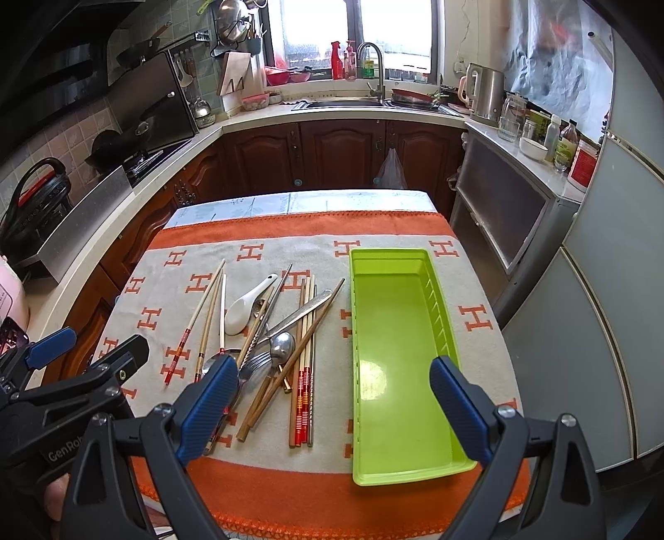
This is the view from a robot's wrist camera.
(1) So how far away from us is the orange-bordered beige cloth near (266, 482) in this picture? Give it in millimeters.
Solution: It's roughly 205 mm from the lens.
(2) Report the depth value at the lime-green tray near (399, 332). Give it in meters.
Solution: 0.321 m or so.
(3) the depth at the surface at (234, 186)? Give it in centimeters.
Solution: Roughly 111.4 cm.
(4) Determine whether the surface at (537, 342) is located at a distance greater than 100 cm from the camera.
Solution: no
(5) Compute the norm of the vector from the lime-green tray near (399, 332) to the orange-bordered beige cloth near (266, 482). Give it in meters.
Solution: That's roughly 0.246 m.
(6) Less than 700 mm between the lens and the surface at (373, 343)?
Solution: yes
